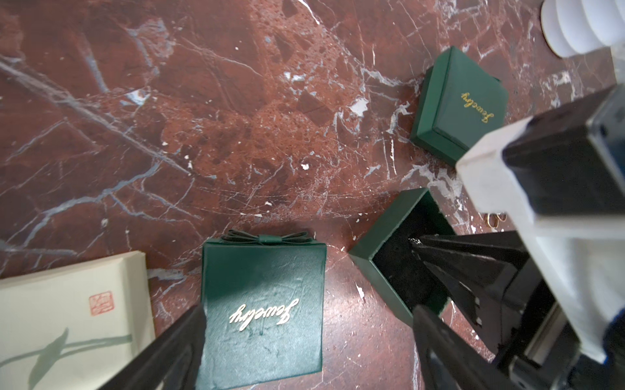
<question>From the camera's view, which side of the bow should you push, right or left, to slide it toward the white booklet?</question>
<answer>right</answer>
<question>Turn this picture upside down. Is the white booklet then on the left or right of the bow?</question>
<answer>right</answer>
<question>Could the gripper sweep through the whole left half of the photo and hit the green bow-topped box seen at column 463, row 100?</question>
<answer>no</answer>
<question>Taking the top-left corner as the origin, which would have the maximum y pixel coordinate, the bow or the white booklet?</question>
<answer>the white booklet</answer>
